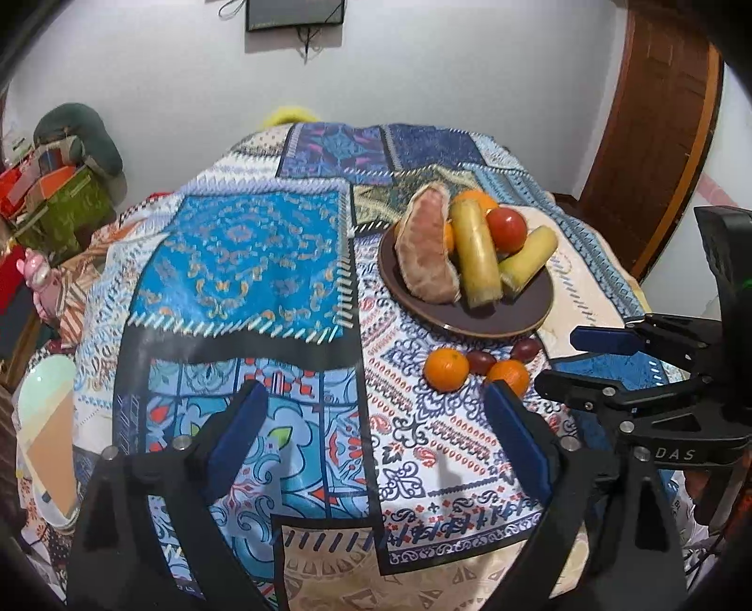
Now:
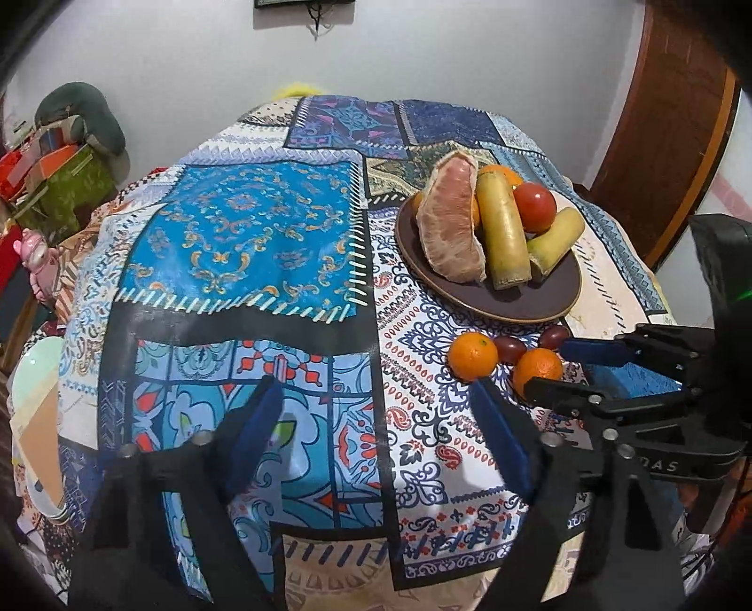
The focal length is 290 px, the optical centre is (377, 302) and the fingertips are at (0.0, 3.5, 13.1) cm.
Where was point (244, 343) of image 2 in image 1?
[246, 361]
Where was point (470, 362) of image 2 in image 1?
[443, 374]
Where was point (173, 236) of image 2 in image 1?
[178, 266]
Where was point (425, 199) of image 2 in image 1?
[402, 229]
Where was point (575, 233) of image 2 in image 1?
[547, 251]
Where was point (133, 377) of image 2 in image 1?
[146, 392]
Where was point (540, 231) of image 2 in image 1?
[513, 252]
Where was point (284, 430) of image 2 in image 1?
[282, 434]
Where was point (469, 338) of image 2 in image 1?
[442, 353]
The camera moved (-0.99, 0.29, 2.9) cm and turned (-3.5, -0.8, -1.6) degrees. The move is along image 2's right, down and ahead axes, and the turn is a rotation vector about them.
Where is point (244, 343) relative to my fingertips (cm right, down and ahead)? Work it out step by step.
Match in image 1: (246, 361)
Lens distortion: small
Corrected for the turn = (246, 361) rotated by (3.5, 0.8, 1.6) degrees = (251, 339)
Shift in x = 251 - 244 = 7 px, too small to triangulate
Depth: about 17.5 cm
Right of the camera: about -8.7 cm
Down from the camera: about 2.7 cm
Offset = (right, down, depth) - fingertips = (-8.7, 2.7, 17.5) - (0.0, 3.5, 13.1) = (-8.7, -0.8, 4.4) cm
Between the fingers? no
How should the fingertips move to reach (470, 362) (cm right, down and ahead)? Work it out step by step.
Match in image 1: (443, 374)
Lens distortion: too large to triangulate
Depth: about 17.1 cm
Right of the camera: about 5.8 cm
Down from the camera: about 3.7 cm
Offset = (right, down, depth) - fingertips = (5.8, 3.7, 17.1) - (0.0, 3.5, 13.1) = (5.8, 0.2, 4.0) cm
Between the fingers? no
